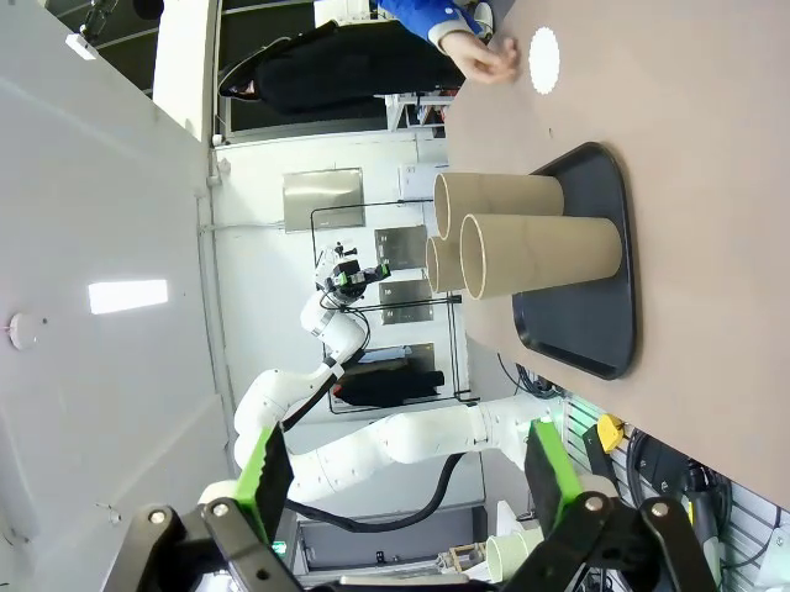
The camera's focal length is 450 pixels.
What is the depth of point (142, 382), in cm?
281.2
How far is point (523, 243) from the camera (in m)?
0.406
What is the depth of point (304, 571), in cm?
412.0
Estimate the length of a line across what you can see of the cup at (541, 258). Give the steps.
Actual size ≈ 7.1 cm
Endpoints: (541, 216), (541, 287)
Size in pixels = 287 − 216 = 71 px
